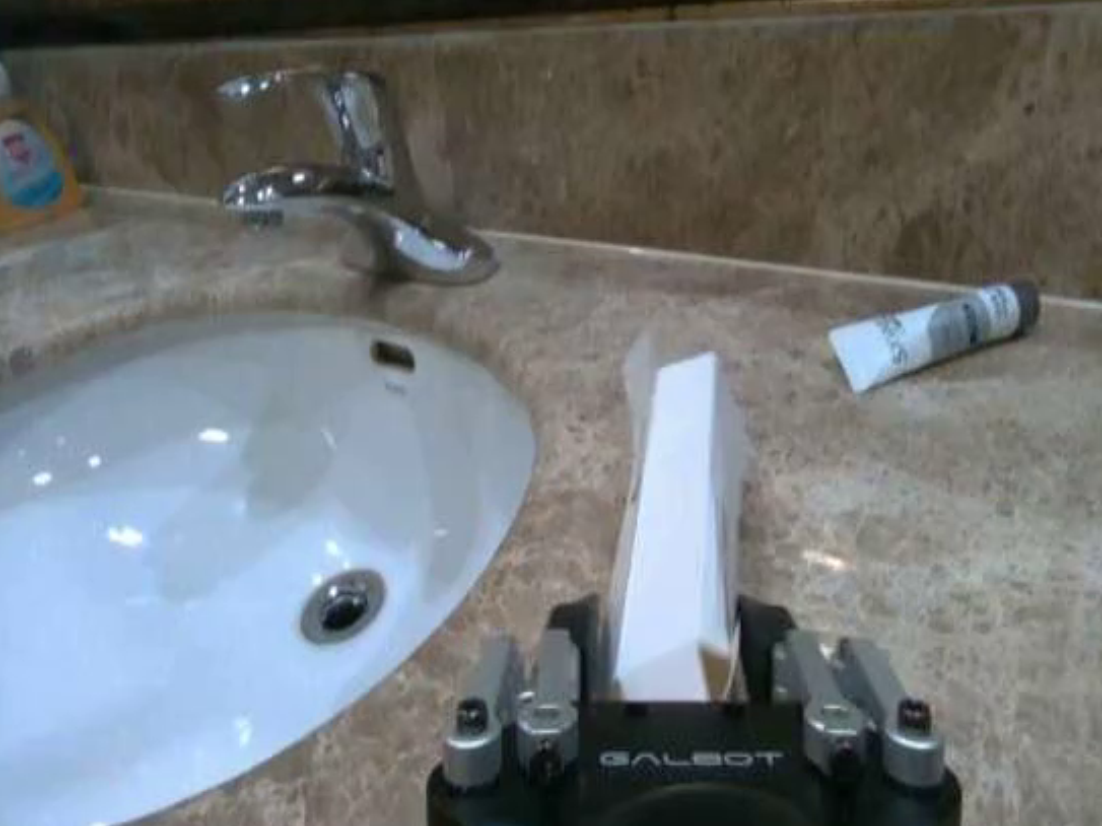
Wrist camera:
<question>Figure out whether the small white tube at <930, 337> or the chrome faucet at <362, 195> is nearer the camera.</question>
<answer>small white tube</answer>
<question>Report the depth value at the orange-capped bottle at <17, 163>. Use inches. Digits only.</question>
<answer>28.4</answer>
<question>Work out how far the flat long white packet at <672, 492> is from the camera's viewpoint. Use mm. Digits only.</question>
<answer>235</answer>
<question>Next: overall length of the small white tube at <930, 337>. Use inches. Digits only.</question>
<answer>4.6</answer>
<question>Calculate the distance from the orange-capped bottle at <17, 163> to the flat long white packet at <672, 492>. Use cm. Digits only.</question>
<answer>87.4</answer>
